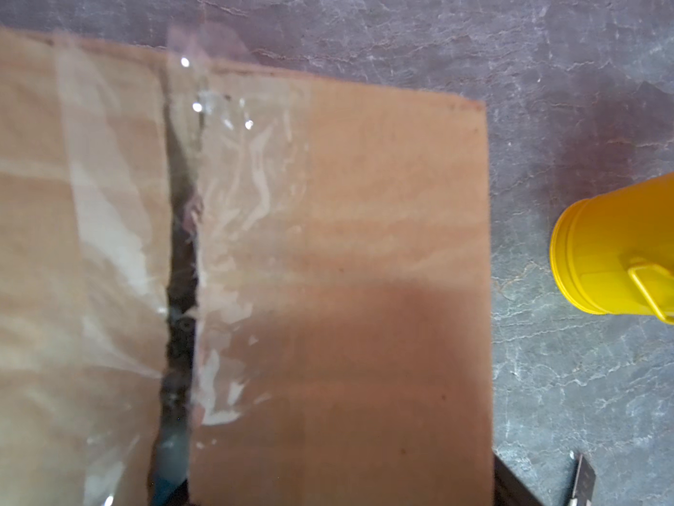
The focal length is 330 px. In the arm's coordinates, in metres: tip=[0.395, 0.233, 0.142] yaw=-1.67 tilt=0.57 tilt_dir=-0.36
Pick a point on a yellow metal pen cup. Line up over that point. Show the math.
Yellow metal pen cup: at (647, 245)
Going straight down, the gripper lands at: (311, 375)
Gap right in the picture ≈ 0.198 m
Gap up in the picture ≈ 0.077 m
Picture right, in the arm's axes = (cos(yaw), sin(yaw)) = (cos(-1.67), sin(-1.67)) = (-0.099, -0.995)
Picture up, in the arm's axes = (-sin(yaw), cos(yaw)) = (0.995, -0.099)
Move = gap right × picture right + gap up × picture up = 0.198 × (-0.099, -0.995) + 0.077 × (0.995, -0.099) = (0.057, -0.205) m
Target = tip + move = (0.395, 0.233) + (0.057, -0.205) = (0.452, 0.028) m
Length of the move = √(0.057² + (-0.205)²) = 0.213 m
Already lined up (within 0.02 m)? 0.213 ≥ 0.02, so no
